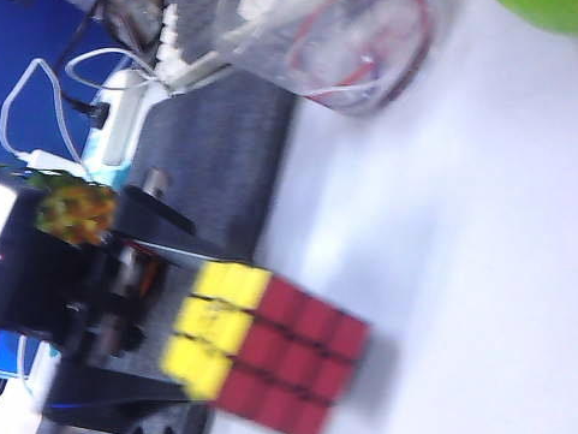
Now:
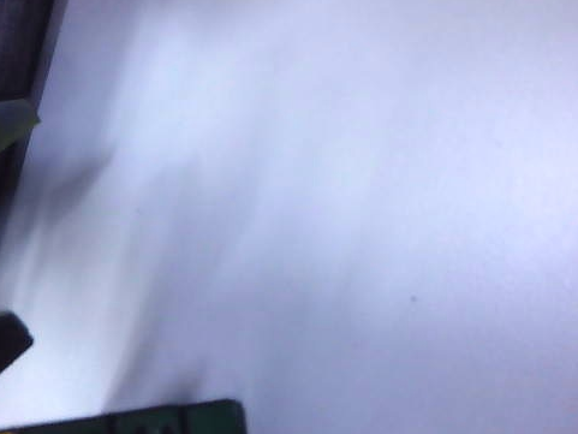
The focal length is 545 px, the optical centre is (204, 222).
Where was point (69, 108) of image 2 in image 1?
[293, 205]
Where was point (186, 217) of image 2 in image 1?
[367, 252]
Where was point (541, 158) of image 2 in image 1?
[544, 189]
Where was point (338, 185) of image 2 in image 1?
[449, 219]
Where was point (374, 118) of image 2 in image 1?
[466, 183]
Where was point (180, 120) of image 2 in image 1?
[362, 201]
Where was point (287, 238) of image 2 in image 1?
[424, 252]
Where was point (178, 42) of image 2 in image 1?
[359, 160]
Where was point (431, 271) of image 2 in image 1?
[497, 252]
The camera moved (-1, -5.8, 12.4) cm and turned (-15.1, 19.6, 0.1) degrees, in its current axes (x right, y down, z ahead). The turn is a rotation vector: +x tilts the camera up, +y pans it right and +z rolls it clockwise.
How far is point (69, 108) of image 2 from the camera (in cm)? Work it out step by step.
Same point in image 1: (293, 205)
Lens distortion: small
Corrected for the turn = (293, 205) rotated by (15.1, -19.6, -0.1) degrees = (103, 55)
Shift in y = 55 - 108 = -53 px
Pixels from centre = 55 - 222 = -167 px
Depth = (focal length * move down - pixels from centre * move ahead) / shift = (545 * (-5.8) - (-167) * 12.4) / (-53) = (-3161 - (-2070.8)) / (-53) = -1090.2 / (-53) = 20.6 cm
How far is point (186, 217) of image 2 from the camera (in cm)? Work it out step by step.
Same point in image 1: (367, 252)
Lens distortion: small
Corrected for the turn = (367, 252) rotated by (15.1, -19.6, -0.1) degrees = (176, 107)
Shift in y = 107 - 217 = -110 px
Pixels from centre = 107 - 222 = -115 px
Depth = (focal length * move down - pixels from centre * move ahead) / shift = (545 * (-5.8) - (-115) * 12.4) / (-110) = (-3161 - (-1426)) / (-110) = -1735 / (-110) = 15.8 cm
